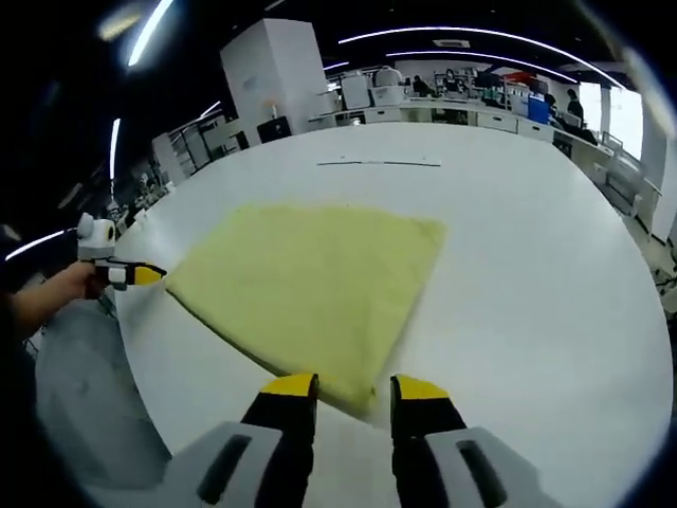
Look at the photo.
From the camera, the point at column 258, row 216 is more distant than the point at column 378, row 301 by 164 millimeters.
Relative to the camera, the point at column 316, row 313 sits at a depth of 186 millimeters.
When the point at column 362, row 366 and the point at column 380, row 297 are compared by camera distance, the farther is the point at column 380, row 297.
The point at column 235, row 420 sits 127 millimeters from the camera.
